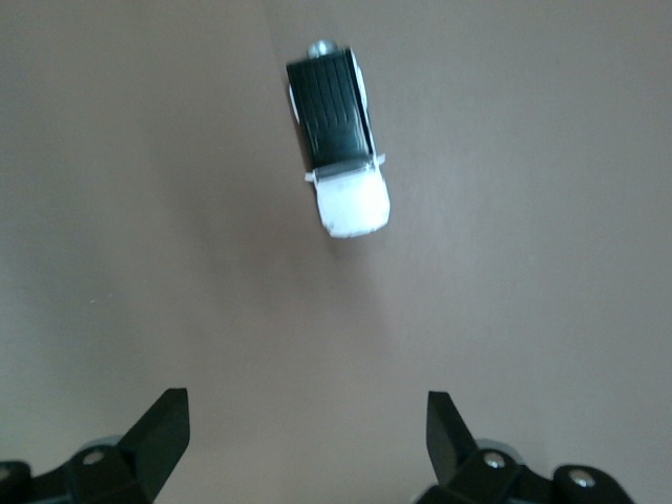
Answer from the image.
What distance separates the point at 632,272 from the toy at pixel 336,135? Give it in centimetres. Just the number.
26.0
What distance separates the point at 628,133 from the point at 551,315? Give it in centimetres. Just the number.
15.1
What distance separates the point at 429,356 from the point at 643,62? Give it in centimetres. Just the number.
27.4
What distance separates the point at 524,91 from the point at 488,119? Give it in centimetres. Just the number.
3.2
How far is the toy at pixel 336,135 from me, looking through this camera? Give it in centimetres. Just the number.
26.8
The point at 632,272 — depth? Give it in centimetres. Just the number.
32.2
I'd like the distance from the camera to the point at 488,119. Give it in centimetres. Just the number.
30.7
